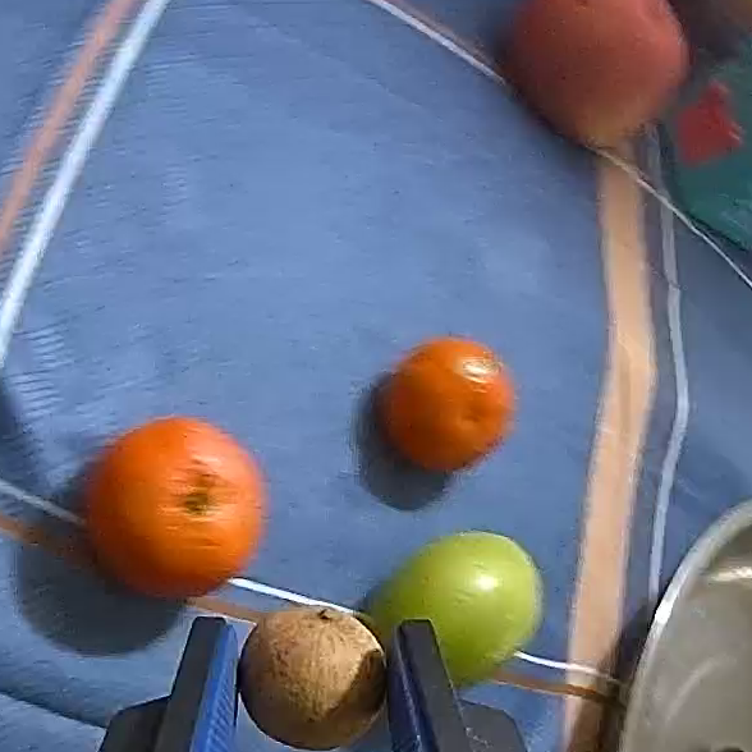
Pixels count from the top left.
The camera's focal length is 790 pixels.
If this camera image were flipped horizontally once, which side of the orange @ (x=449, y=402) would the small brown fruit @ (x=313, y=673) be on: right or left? right
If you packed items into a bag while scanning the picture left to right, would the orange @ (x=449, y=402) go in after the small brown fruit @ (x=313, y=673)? yes
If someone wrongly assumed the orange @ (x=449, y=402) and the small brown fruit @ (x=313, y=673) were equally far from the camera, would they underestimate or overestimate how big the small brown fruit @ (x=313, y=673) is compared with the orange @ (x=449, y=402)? overestimate
